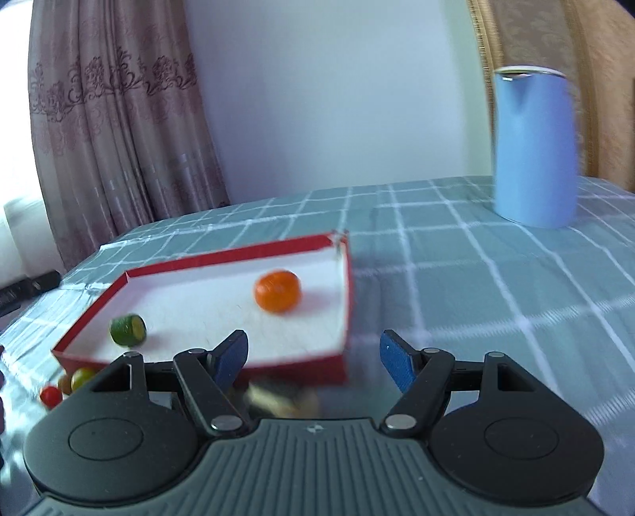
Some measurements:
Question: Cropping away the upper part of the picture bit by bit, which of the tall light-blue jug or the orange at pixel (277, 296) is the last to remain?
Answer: The orange

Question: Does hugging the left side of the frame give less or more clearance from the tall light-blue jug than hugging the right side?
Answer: More

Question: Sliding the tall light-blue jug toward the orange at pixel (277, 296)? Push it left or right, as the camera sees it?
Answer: Left

